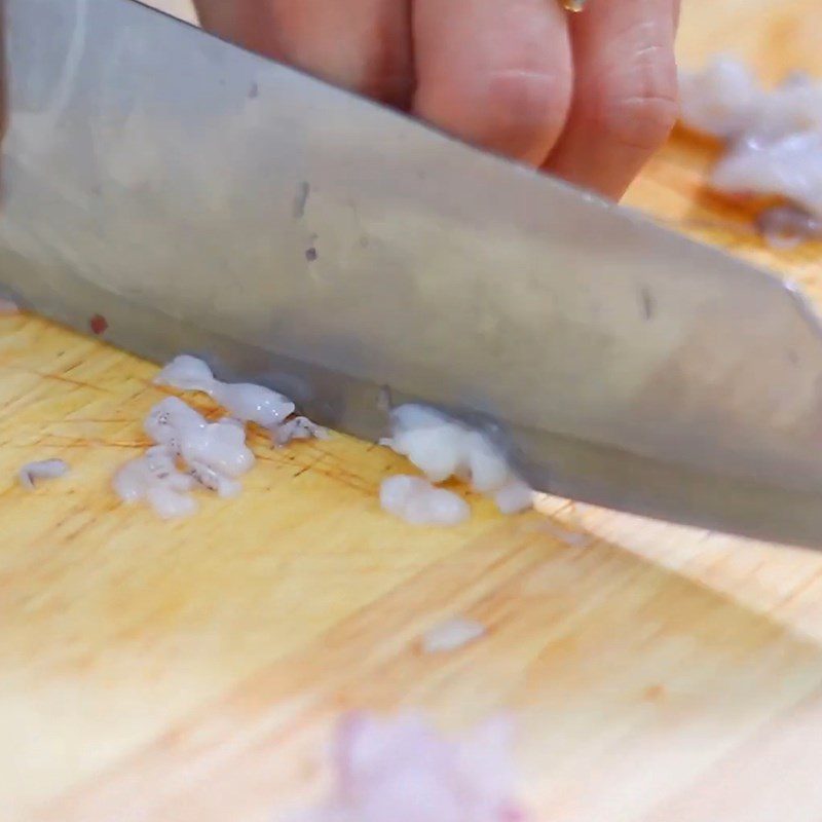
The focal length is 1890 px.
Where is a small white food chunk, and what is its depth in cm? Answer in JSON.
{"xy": [455, 454], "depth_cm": 24.5}
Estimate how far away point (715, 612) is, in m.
0.231
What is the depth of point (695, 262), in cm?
22.4
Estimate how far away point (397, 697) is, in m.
0.221
